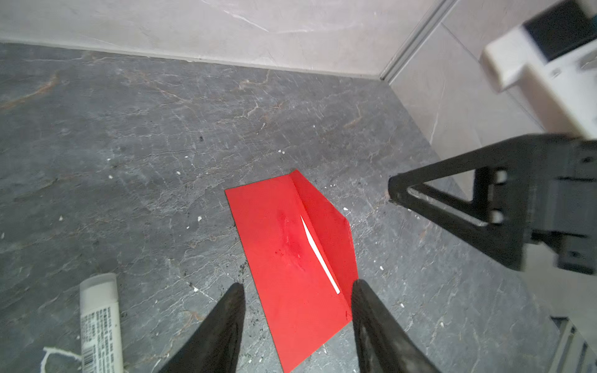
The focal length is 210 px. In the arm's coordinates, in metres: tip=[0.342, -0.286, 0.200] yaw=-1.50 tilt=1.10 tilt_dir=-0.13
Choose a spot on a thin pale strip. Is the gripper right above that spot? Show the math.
Thin pale strip: at (318, 255)
Where the gripper would land: (236, 317)
Offset right in the picture ≈ 0.107 m
Offset up in the picture ≈ 0.074 m
Picture right, in the arm's axes = (cos(yaw), sin(yaw)) = (cos(-1.50), sin(-1.50)) = (0.071, -0.997)
Picture up, in the arm's axes = (-sin(yaw), cos(yaw)) = (0.997, 0.071)
Move = offset right · picture right + offset up · picture up = 0.107 · (0.071, -0.997) + 0.074 · (0.997, 0.071) = (0.081, -0.101) m
Goal = tip + move = (0.342, -0.286) + (0.081, -0.101) = (0.423, -0.387) m
Length of the move = √(0.081² + (-0.101)²) = 0.129 m
Lined up (within 0.02 m)? 0.129 ≥ 0.02, so no
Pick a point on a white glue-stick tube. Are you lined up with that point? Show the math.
White glue-stick tube: at (100, 319)
Where the gripper would land: (236, 317)
Offset right in the picture ≈ -0.118 m
Offset up in the picture ≈ -0.003 m
Picture right, in the arm's axes = (cos(yaw), sin(yaw)) = (cos(-1.50), sin(-1.50)) = (0.071, -0.997)
Picture up, in the arm's axes = (-sin(yaw), cos(yaw)) = (0.997, 0.071)
Move = offset right · picture right + offset up · picture up = -0.118 · (0.071, -0.997) + (-0.003) · (0.997, 0.071) = (-0.011, 0.117) m
Goal = tip + move = (0.342, -0.286) + (-0.011, 0.117) = (0.331, -0.169) m
Length of the move = √((-0.011)² + 0.117²) = 0.118 m
Lined up (within 0.02 m)? 0.118 ≥ 0.02, so no
